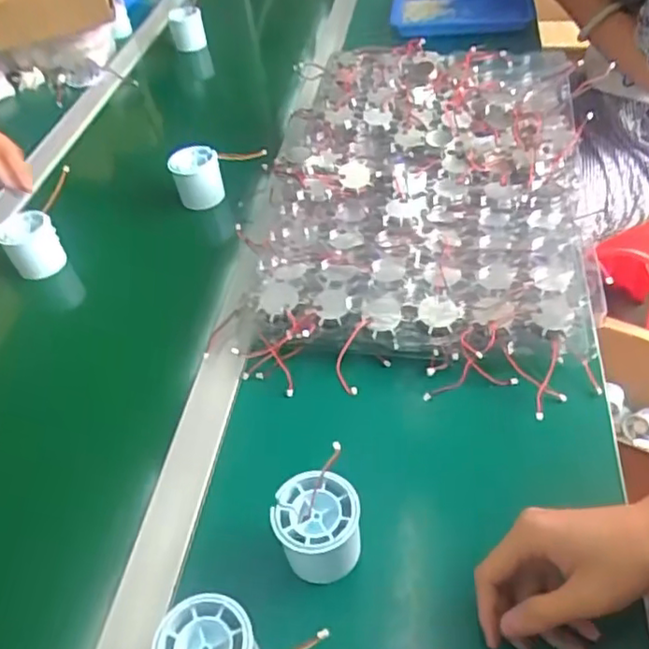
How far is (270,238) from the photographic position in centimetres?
59.7

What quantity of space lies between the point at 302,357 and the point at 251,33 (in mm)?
1183

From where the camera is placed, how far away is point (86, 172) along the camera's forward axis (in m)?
1.15

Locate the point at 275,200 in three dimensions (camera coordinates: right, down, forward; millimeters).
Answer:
(-51, -128, 662)

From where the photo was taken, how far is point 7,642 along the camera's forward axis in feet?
2.75

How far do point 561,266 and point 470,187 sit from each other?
125mm

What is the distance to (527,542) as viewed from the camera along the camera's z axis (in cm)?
36.5

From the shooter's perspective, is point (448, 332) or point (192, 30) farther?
point (192, 30)

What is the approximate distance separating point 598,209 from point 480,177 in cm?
38.0

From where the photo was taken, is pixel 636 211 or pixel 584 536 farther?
pixel 636 211

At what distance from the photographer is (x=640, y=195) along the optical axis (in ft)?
3.16

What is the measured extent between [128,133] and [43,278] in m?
0.50

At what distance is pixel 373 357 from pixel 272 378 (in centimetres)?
8.8

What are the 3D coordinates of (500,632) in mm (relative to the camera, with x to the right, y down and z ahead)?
(101, 177, 367)

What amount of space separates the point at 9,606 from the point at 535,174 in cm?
84.0

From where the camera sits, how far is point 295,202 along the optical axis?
2.054ft

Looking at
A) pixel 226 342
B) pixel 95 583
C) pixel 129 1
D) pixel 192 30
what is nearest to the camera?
pixel 226 342

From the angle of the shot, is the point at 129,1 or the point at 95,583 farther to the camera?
the point at 129,1

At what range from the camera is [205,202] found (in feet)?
2.42

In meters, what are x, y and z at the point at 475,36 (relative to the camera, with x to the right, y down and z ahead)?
(0.229, -0.437, 0.971)

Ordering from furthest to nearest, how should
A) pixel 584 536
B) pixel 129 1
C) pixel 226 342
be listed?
pixel 129 1 > pixel 226 342 > pixel 584 536

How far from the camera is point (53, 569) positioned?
878 millimetres

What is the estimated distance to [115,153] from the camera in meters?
1.12
